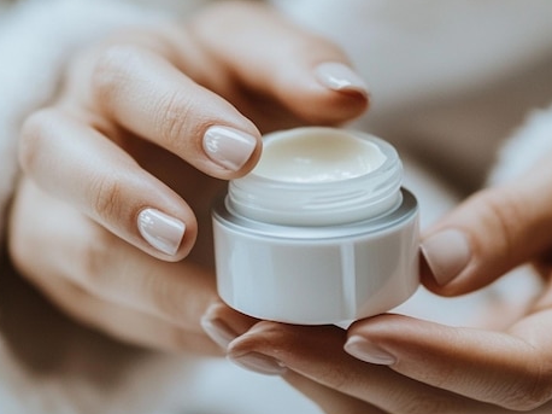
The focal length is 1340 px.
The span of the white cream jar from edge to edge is 52 mm.
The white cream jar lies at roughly 328 mm from the camera.
